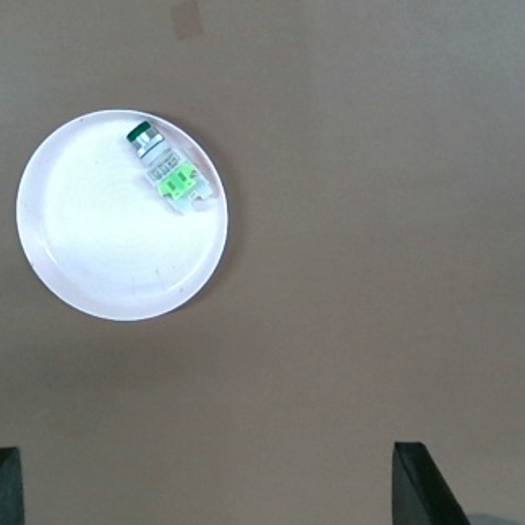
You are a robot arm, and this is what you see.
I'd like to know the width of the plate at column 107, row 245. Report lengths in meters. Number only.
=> 0.186
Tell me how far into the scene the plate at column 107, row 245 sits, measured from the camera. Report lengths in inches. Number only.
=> 22.2
